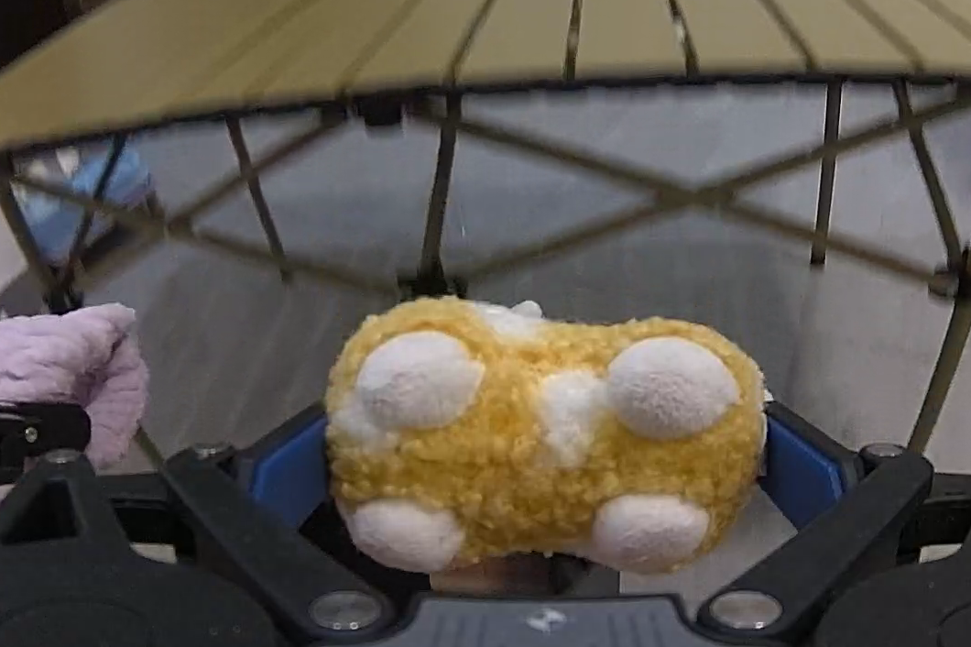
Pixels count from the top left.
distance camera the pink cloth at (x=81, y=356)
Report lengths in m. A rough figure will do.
0.21 meters or so.
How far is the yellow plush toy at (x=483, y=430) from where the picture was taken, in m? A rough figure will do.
About 0.12 meters.
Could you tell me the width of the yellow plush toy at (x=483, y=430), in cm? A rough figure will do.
roughly 4 centimeters
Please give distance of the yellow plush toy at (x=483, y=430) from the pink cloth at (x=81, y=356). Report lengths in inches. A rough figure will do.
I get 7 inches.
